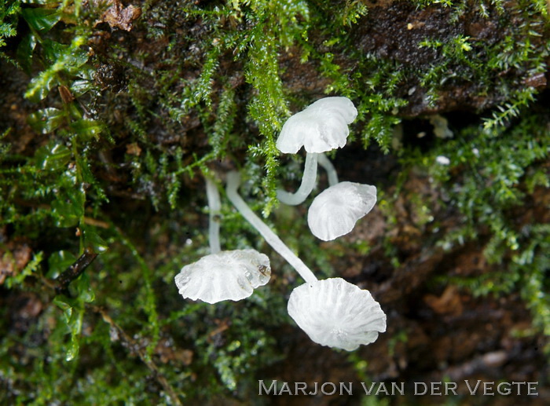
### I'm wondering whether the white mushroom at x=221, y=265 is less wide than 20 mm.
(A) No (B) Yes
B

### Actual length of the mushroom stem at x=265, y=228, please. No need to be exact.
13 mm

### What distance separates the translucent mushroom cap at x=337, y=313 from the white mushroom at x=221, y=265? No need to be exact.
11 mm

### How far does the camera sit from the translucent mushroom cap at x=337, y=313?
(A) 111 mm (B) 61 mm
B

